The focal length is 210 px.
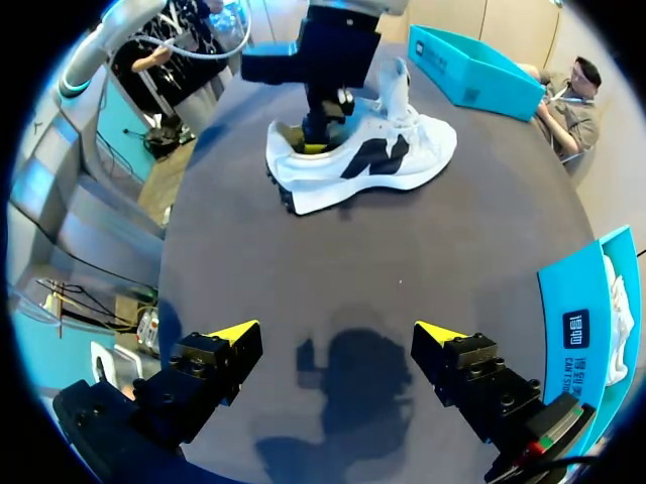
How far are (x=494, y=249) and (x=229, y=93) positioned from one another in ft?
2.635

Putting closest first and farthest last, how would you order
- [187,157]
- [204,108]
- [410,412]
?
1. [410,412]
2. [204,108]
3. [187,157]

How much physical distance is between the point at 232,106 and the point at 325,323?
1.950ft

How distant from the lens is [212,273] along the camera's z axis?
0.278 metres

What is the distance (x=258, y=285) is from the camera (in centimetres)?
26.6

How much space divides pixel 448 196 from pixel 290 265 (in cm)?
25.3

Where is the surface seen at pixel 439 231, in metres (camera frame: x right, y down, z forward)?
(0.140, -0.023, 0.268)

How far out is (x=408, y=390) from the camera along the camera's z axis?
204 mm

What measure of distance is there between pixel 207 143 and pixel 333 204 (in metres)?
0.369

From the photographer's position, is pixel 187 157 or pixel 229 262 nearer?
pixel 229 262

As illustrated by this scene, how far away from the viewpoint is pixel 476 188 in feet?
0.939

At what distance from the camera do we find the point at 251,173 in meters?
0.335

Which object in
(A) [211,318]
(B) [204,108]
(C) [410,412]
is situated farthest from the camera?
(B) [204,108]

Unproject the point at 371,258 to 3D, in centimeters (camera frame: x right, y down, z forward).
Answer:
(4.3, 1.3, 26.5)

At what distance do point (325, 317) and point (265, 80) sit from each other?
0.259 meters

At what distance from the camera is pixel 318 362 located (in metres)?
0.227

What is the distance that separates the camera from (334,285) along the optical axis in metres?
0.257

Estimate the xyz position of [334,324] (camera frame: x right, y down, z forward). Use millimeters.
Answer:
(-3, 91, 242)

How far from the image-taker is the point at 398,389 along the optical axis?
20.6 cm

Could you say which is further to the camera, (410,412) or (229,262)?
(229,262)

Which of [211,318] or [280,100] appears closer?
[211,318]

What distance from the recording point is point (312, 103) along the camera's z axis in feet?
0.561

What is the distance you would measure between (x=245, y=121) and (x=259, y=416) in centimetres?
56.9
